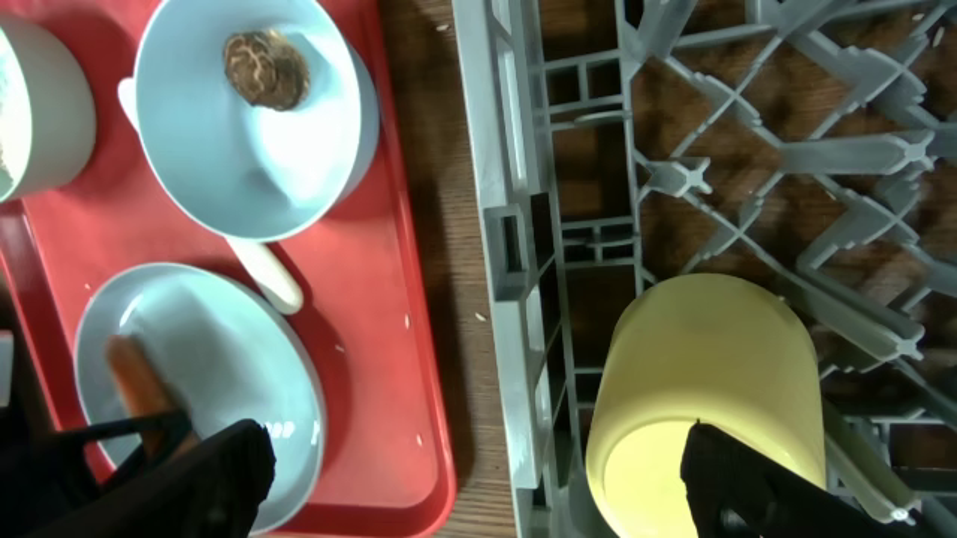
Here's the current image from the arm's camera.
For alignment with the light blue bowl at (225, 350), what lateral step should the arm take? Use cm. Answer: left 16 centimeters
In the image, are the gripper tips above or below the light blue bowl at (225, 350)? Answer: below
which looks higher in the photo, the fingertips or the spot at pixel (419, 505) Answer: the fingertips
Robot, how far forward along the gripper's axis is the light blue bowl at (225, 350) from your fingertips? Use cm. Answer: 18 centimeters
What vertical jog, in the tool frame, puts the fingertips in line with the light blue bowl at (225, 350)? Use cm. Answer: down 10 centimeters
